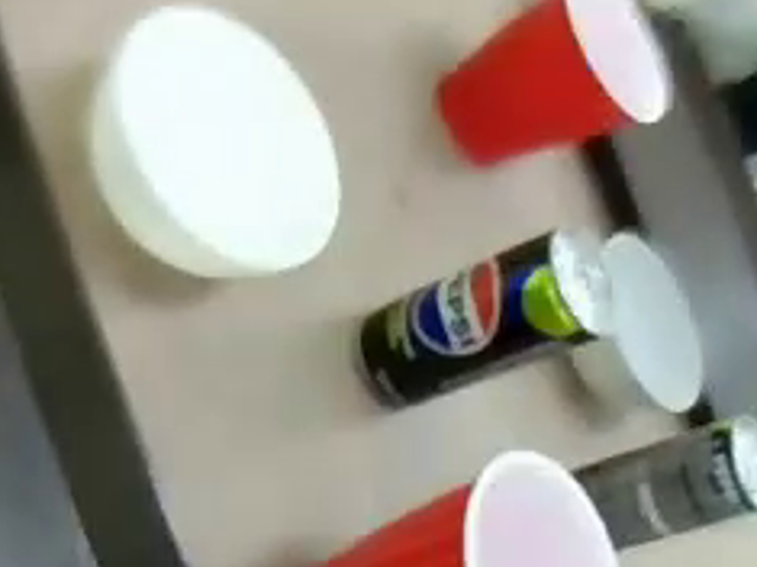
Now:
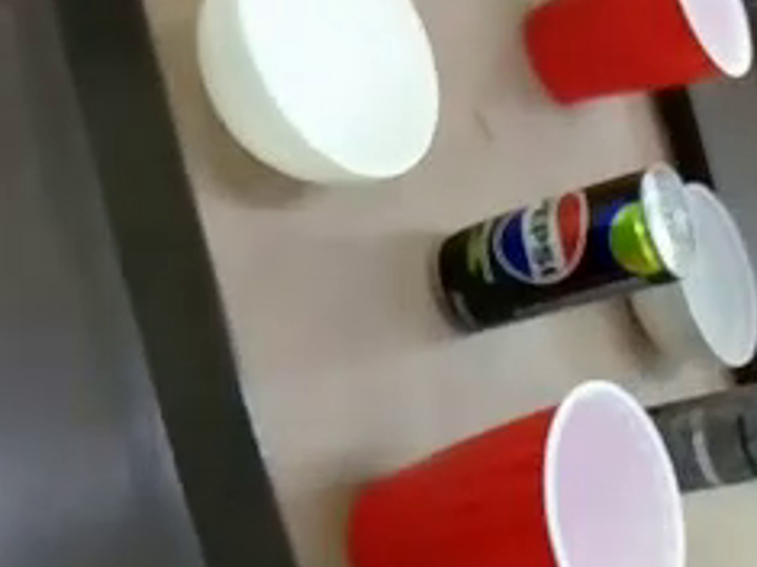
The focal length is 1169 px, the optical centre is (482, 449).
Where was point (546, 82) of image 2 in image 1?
[462, 144]
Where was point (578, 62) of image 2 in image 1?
[492, 122]
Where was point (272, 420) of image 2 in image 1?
[188, 521]
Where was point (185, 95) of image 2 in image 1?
[78, 206]
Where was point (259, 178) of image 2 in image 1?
[164, 280]
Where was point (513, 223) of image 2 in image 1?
[430, 297]
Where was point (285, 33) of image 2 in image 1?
[173, 134]
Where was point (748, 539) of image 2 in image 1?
out of view
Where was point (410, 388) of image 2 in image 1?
[339, 471]
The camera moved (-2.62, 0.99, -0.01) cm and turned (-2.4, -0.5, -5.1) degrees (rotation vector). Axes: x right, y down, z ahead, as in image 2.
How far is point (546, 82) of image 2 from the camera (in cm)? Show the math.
Same point in image 1: (462, 144)
Lens distortion: too large to triangulate
Depth by eye ≈ 66.4 cm
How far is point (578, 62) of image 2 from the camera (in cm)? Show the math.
Same point in image 1: (492, 122)
Lens distortion: too large to triangulate
Depth by eye ≈ 64.6 cm
